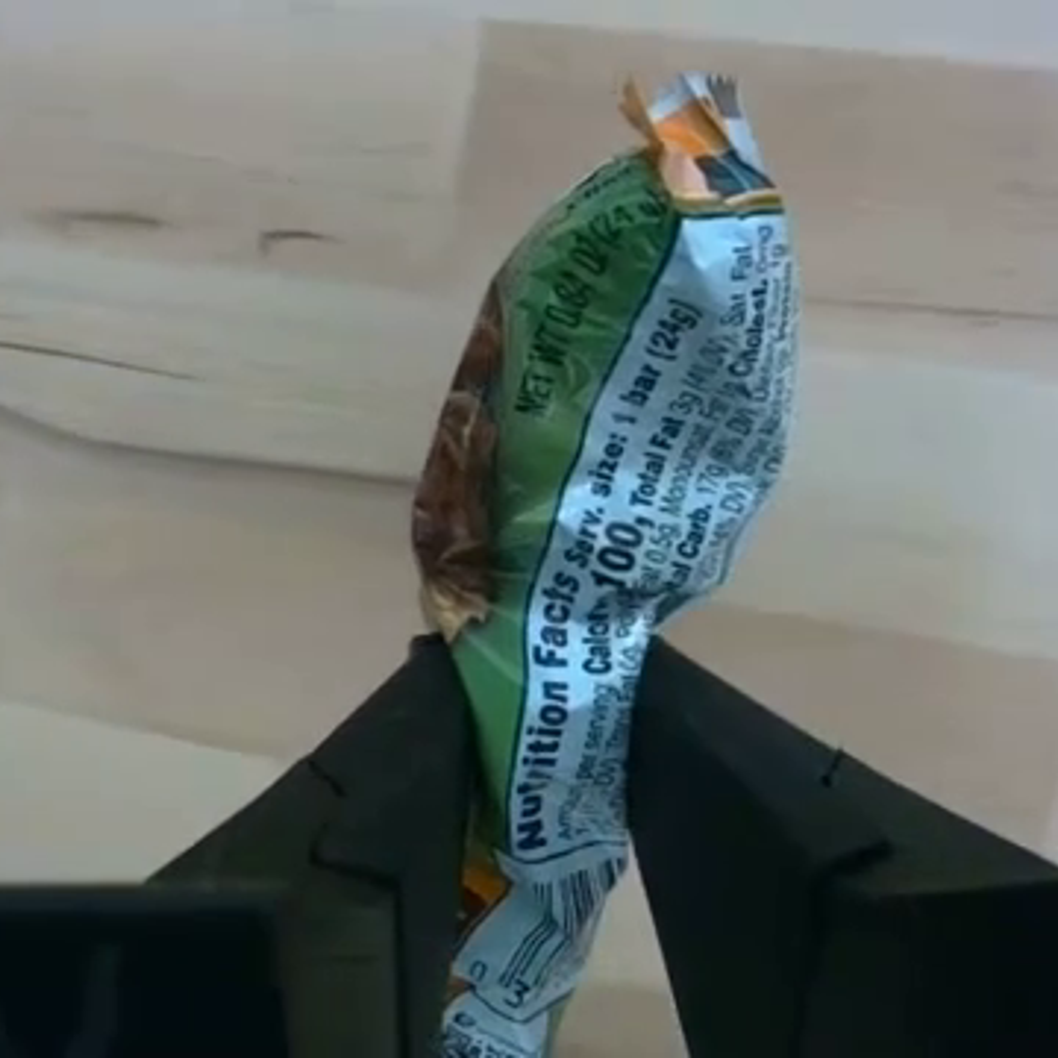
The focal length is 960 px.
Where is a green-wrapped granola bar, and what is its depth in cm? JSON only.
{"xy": [609, 442], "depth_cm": 8.4}
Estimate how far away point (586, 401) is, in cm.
8.3
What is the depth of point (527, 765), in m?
0.089
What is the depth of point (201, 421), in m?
0.170
